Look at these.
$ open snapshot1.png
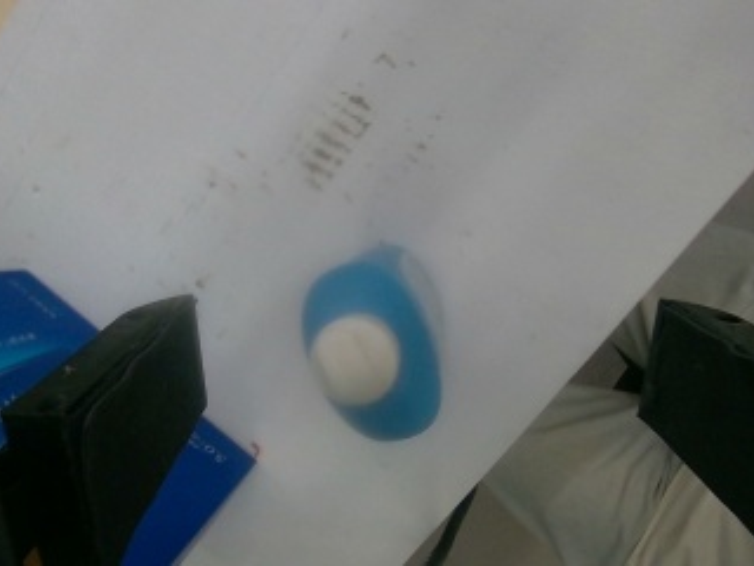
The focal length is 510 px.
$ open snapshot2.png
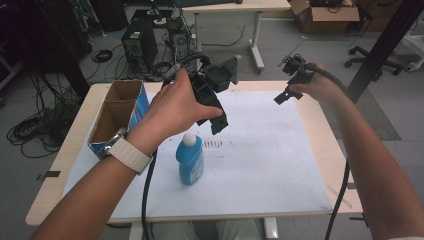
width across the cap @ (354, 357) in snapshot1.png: 3.0 centimeters
